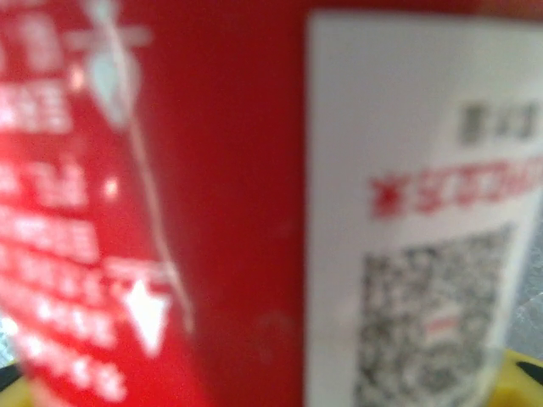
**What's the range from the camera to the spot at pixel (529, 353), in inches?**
4.4 inches

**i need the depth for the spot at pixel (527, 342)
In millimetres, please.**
111 millimetres

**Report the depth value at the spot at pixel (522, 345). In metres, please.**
0.111 metres

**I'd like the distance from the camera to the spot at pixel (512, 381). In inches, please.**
2.3 inches

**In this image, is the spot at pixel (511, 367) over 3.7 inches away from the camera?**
nope

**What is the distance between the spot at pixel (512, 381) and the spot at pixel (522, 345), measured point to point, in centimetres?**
7.0 centimetres

